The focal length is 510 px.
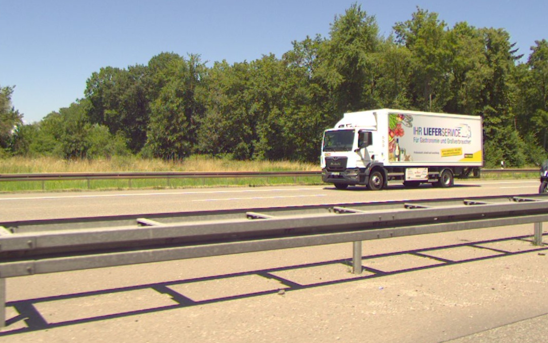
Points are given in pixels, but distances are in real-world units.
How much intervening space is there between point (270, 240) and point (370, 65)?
62.8 metres

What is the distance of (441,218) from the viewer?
673 centimetres

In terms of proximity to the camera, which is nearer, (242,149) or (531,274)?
(531,274)

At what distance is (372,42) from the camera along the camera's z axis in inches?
2181

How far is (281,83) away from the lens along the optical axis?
64.7m

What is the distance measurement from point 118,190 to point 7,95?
162 ft

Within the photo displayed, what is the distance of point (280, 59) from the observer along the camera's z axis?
70.6m

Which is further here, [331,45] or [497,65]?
[497,65]

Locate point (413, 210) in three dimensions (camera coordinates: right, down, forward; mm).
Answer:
(1624, 427, 6310)

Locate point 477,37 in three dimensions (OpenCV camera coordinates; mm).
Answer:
(27765, -17843, 73500)

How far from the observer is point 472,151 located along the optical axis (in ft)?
93.1

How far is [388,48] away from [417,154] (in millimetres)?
45242

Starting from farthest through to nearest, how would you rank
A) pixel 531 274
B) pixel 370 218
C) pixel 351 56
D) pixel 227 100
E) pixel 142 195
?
pixel 227 100, pixel 351 56, pixel 142 195, pixel 531 274, pixel 370 218

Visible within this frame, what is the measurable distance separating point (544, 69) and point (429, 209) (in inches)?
3258

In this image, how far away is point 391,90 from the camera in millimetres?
74405

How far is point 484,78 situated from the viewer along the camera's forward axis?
247ft

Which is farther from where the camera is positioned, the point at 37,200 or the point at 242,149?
the point at 242,149

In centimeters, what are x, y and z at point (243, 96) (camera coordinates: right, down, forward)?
(-447, -1049, 7349)

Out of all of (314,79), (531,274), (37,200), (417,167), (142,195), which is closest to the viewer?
(531,274)

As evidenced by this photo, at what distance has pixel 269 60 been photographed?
2623 inches

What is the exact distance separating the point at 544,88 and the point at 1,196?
82.0 metres

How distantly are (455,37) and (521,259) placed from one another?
2203 inches

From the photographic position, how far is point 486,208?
7403 mm
